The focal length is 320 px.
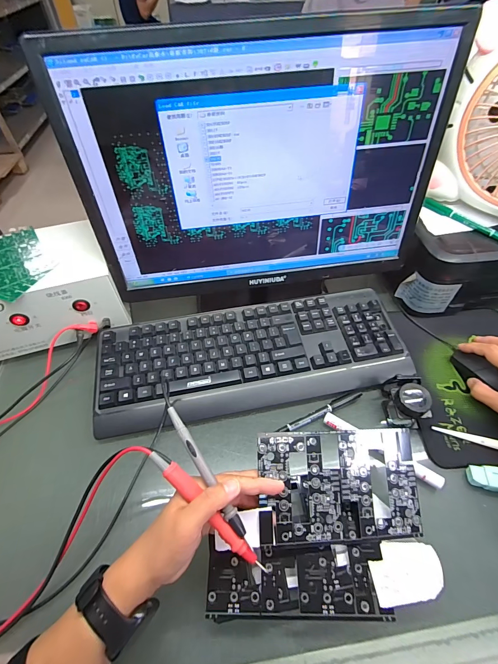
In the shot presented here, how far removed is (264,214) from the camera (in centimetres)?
41.6

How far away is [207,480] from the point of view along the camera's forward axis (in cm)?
28.6

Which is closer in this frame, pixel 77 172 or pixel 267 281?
pixel 77 172

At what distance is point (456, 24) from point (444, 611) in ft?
1.87

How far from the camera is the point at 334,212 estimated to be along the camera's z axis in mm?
428

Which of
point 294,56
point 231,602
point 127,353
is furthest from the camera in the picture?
point 127,353

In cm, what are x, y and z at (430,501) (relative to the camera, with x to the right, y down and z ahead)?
(20.5, 19.1, 35.7)

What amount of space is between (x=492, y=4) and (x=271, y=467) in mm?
581

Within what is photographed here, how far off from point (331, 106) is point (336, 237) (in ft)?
0.52

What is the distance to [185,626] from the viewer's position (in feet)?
0.97

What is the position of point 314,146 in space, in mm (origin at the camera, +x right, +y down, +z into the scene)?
(77, -218, 371)

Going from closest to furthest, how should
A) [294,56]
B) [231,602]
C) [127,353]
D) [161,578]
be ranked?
[161,578] < [231,602] < [294,56] < [127,353]

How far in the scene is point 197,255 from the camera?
770 mm

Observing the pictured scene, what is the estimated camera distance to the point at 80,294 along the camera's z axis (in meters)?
0.44

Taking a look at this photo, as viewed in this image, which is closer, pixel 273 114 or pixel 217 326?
pixel 273 114

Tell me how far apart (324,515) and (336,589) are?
0.06 meters

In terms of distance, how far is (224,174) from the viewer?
37.8cm

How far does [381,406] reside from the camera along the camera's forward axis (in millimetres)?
428

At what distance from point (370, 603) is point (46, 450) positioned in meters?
0.39

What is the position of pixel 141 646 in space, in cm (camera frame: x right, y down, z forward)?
(-9.6, 28.1, 28.3)

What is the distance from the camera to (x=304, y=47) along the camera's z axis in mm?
312

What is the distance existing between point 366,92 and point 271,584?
506 millimetres

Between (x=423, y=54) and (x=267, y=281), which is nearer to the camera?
(x=423, y=54)
